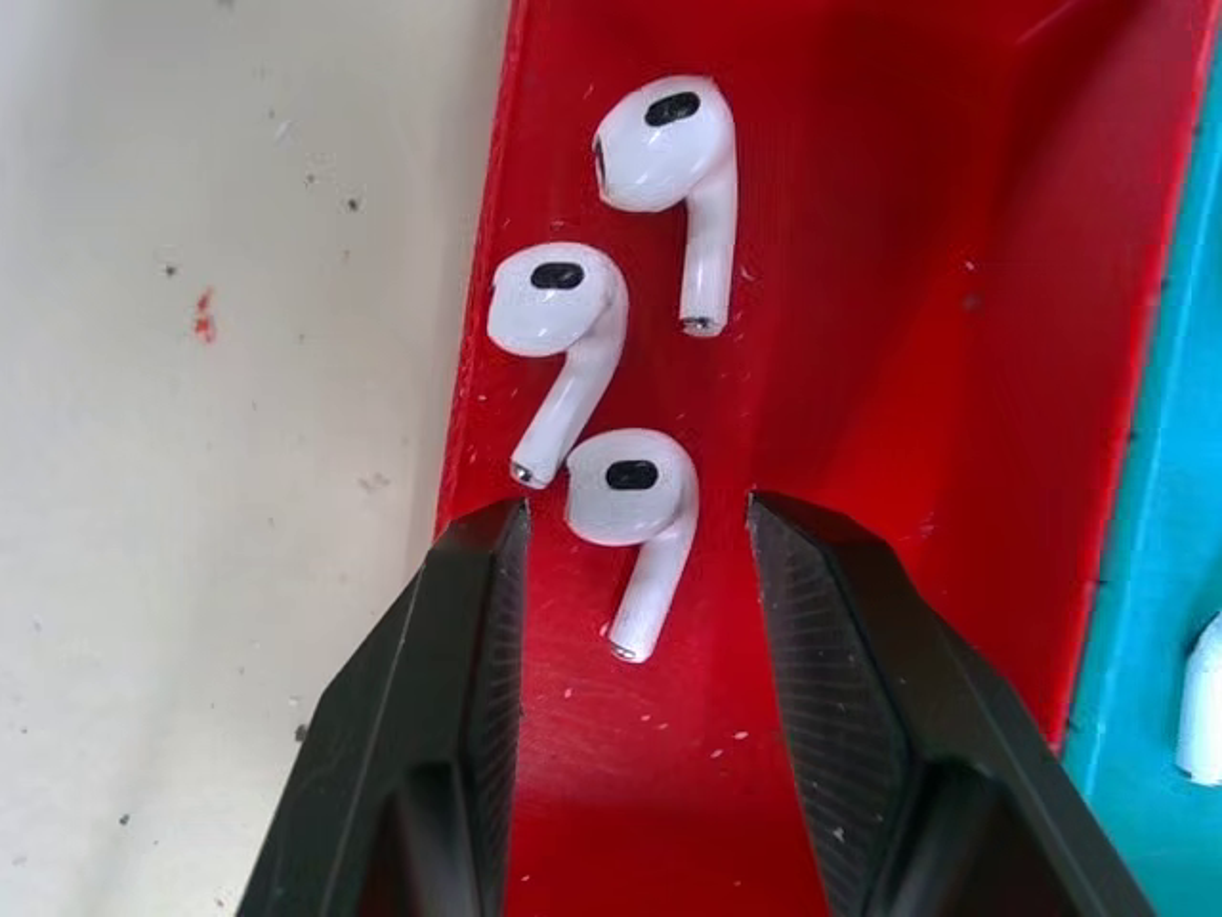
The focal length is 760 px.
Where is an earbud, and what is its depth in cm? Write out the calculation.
Pixel: (663, 144)
Opposite edges: (610, 206), (736, 206)
Size in pixels = 736 - 610 = 126 px
True size ≈ 1.8 cm
Depth = focal length · true size / size in pixels = 760 · 1.8 / 126 = 10.9 cm
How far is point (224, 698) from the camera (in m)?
0.126
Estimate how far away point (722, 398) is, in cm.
11.9
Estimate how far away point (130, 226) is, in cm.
11.9
